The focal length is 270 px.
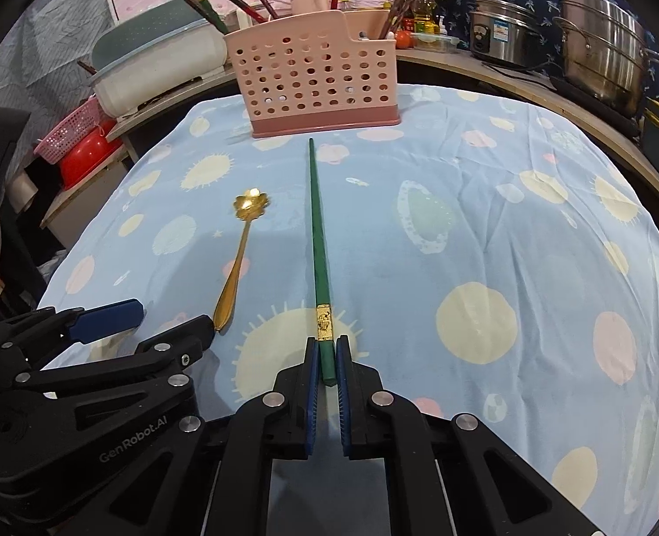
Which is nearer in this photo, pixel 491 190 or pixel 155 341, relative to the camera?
pixel 155 341

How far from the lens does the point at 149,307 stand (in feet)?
0.515

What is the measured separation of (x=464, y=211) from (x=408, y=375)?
121 mm

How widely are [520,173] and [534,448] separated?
21.8 cm

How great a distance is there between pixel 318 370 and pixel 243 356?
0.041 metres

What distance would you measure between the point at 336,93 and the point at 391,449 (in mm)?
311

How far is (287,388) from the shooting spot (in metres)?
0.086

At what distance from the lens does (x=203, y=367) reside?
125mm

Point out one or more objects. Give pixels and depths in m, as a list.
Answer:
- long green chopstick [318, 230]: 0.172 m
- pink perforated utensil basket [314, 78]: 0.243 m
- white tub [152, 77]: 0.461 m

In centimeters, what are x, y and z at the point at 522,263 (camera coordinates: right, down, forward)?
(11.9, -0.4, 13.8)

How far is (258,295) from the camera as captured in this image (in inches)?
5.95

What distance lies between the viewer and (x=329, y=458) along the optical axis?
0.304 ft

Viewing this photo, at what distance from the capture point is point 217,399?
4.45 inches

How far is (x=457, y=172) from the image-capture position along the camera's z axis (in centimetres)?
20.0

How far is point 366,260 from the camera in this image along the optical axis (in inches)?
6.20

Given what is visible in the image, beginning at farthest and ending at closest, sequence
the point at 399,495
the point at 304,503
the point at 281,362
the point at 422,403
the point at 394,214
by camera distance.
the point at 394,214
the point at 281,362
the point at 422,403
the point at 304,503
the point at 399,495

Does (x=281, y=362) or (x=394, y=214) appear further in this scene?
(x=394, y=214)

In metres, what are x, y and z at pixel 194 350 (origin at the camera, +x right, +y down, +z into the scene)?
(-0.062, 0.037, 0.110)
